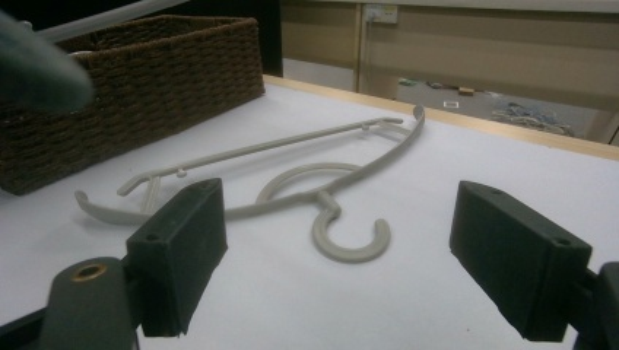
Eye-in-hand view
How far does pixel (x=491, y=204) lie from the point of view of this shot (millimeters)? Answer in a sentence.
From the lens, pixel (x=491, y=204) is about 84mm away.
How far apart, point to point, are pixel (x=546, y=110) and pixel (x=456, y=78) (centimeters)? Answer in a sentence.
The actual distance between pixel (x=546, y=110) and pixel (x=456, y=78) is close to 84.6cm.
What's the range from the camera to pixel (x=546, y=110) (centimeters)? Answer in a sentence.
Measured from the camera, pixel (x=546, y=110) is 192.4cm away.
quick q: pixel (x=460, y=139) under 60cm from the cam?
Yep
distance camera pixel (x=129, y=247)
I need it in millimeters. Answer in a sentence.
The camera sees pixel (x=129, y=247) at a depth of 64mm.
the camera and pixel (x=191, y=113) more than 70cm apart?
Nope
